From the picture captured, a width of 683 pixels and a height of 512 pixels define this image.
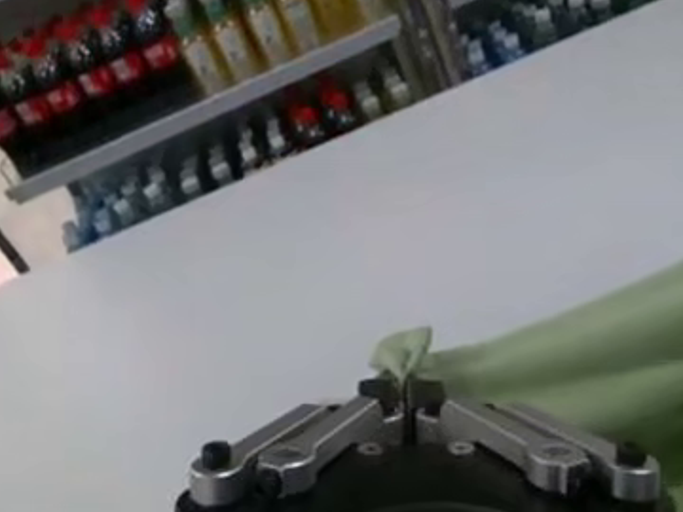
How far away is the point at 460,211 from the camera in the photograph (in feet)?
1.478

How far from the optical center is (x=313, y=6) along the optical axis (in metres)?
1.258

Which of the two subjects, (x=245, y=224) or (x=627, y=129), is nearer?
(x=627, y=129)

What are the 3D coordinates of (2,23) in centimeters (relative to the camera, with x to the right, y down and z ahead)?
(-78.8, -54.1, 146.0)

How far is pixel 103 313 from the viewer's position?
53.8 cm

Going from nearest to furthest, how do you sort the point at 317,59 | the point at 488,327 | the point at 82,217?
1. the point at 488,327
2. the point at 317,59
3. the point at 82,217

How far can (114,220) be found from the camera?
1398mm

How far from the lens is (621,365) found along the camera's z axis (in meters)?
0.251

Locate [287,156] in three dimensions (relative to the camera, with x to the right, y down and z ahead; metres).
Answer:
(-0.117, -0.217, 1.362)

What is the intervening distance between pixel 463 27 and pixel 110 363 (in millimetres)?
1306

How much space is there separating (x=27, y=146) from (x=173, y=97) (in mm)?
315

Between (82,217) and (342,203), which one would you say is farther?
(82,217)

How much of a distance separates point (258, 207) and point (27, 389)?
9.41 inches

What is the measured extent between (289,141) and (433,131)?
2.801 feet

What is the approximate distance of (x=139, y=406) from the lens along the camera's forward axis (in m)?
0.414

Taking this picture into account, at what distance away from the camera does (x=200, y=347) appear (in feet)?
1.445

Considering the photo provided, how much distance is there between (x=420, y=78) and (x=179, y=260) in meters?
0.895

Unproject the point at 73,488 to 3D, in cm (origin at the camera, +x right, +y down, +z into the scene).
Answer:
(-15.8, 13.6, 37.6)

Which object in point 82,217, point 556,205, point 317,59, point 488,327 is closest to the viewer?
point 488,327

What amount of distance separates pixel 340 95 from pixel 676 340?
116.4 centimetres

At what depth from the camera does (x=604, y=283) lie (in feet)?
1.108

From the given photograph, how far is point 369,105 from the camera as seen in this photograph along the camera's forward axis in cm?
134.8
